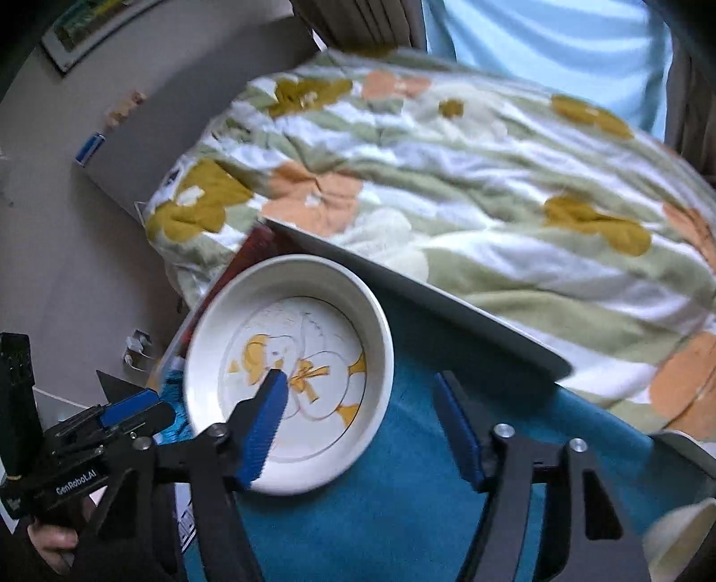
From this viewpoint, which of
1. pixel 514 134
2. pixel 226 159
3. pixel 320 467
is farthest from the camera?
pixel 226 159

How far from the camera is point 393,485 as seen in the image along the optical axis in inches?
5.75

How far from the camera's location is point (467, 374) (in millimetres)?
160

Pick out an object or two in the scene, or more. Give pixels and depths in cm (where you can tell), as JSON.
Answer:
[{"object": "pale bowl", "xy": [680, 532]}, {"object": "flat grey board", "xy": [402, 291], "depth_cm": 18.8}]

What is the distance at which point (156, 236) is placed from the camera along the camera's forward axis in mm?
520

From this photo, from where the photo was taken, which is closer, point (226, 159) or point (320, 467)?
point (320, 467)

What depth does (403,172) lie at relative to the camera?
52.0cm

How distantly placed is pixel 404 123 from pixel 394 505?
0.737m

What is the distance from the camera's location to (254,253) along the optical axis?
0.226 metres

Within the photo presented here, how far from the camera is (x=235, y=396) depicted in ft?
0.658

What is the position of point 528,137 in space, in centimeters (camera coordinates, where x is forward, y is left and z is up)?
(45.4, -39.2, 38.8)

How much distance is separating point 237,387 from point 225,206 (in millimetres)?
489

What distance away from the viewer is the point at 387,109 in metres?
0.612

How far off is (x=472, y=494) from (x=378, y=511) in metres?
0.061

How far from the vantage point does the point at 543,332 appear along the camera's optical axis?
30.1 centimetres

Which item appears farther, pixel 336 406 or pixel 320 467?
pixel 336 406

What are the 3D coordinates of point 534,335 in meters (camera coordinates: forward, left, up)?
(0.303, -0.229, -0.039)
